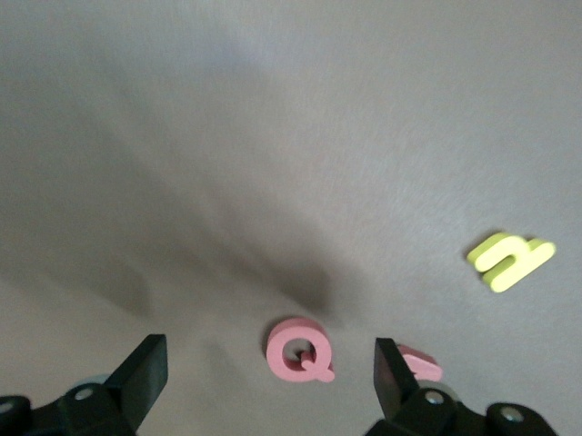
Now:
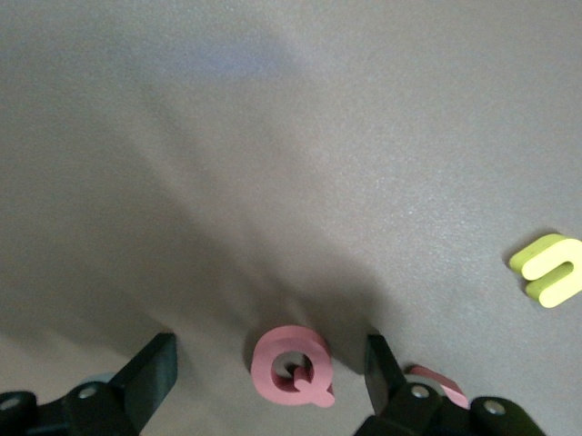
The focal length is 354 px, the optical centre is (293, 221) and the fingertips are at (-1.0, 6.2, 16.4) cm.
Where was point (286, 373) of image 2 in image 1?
[294, 356]
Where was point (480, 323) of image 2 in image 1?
[448, 308]
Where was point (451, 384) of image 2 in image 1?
[429, 359]
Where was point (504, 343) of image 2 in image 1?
[469, 323]
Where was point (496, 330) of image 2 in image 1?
[461, 313]
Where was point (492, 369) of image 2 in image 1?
[461, 344]
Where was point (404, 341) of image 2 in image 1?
[388, 325]
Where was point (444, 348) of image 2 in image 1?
[421, 329]
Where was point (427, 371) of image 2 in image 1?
[408, 349]
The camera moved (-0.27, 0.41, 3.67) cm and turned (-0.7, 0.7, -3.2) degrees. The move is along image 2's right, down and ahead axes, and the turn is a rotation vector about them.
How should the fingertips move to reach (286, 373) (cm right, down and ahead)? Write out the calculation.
Match in image 1: (294, 356)
Lens distortion: small
Without the rotation = (294, 356) rotated by (0.7, -0.7, 3.2) degrees = (282, 351)
Shift in y = 351 - 373 = -22 px
Pixels from centre = 351 - 221 = 130 px
Depth = (focal length × move down - pixels from centre × move ahead) / shift = (354 × 0.41 - 130 × 3.67) / (-22) = (145.14 - 477.1) / (-22) = -331.96 / (-22) = 15.1 cm
Right of the camera = (x - centre x) × depth / focal length = (286 - 293) × 15.1 / 354 = -0.3 cm
Down from the camera = (y - centre y) × depth / focal length = (373 - 221) × 15.1 / 354 = 6.5 cm
From the fingertips = (right, down, depth) - fingertips = (-0.3, 6.5, 15.1) - (-1.0, 6.2, 16.4) = (0.7, 0.3, -1.3) cm
Between the fingers? yes
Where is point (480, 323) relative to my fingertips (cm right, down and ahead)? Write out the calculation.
Match in image 1: (448, 308)
Lens distortion: small
Without the rotation = (448, 308) rotated by (0.7, -0.7, 3.2) degrees = (437, 311)
Shift in x = 437 - 480 = -43 px
Pixels from centre = 437 - 293 = 144 px
Depth = (focal length × move right - pixels from centre × move ahead) / shift = (354 × (-0.27) - 144 × 3.67) / (-43) = (-95.58 - 528.48) / (-43) = -624.06 / (-43) = 14.5 cm
Right of the camera = (x - centre x) × depth / focal length = (480 - 293) × 14.5 / 354 = 7.7 cm
Down from the camera = (y - centre y) × depth / focal length = (323 - 221) × 14.5 / 354 = 4.2 cm
From the fingertips = (right, down, depth) - fingertips = (7.7, 4.2, 14.5) - (-1.0, 6.2, 16.4) = (8.7, -2.0, -1.9) cm
Between the fingers? no
